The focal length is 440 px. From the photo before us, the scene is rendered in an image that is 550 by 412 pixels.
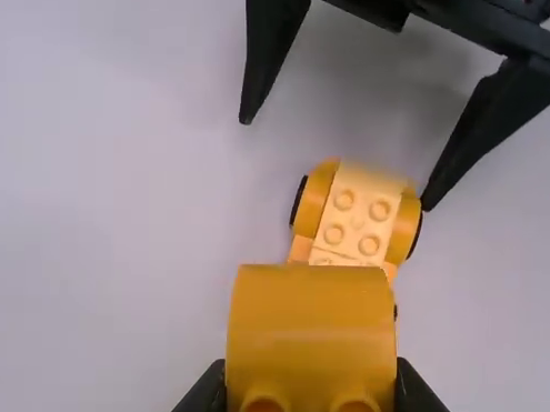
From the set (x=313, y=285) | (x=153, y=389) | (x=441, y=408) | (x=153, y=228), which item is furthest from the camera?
(x=153, y=228)

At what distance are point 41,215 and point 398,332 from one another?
7.76 inches

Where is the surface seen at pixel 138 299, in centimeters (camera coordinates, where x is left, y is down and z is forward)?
(7.0, 4.8, 22.4)

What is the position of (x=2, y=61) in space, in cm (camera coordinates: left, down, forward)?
(15.6, -8.3, 26.2)

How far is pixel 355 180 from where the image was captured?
19.3cm

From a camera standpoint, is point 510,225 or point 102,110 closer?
point 510,225

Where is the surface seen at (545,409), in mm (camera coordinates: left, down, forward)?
(-134, 101, 201)

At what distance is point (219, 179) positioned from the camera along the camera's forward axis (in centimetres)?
23.8

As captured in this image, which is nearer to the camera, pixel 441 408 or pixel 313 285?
pixel 441 408

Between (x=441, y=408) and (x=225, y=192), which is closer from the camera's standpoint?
(x=441, y=408)

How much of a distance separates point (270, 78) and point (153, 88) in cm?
8.0

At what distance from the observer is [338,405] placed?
2.91 inches

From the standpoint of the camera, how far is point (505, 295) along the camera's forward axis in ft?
0.71

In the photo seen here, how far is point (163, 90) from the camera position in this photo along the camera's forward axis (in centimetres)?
25.2

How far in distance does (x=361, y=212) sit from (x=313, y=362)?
11.9 centimetres

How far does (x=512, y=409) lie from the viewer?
202mm

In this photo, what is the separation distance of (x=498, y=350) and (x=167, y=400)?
168mm

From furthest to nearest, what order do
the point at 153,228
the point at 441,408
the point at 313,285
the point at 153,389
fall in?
the point at 153,228, the point at 153,389, the point at 313,285, the point at 441,408

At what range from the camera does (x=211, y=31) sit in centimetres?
26.0

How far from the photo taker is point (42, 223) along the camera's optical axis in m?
0.24

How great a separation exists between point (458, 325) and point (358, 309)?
0.516ft

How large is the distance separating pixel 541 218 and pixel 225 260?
0.561 ft

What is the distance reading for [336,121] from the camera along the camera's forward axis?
0.24 metres
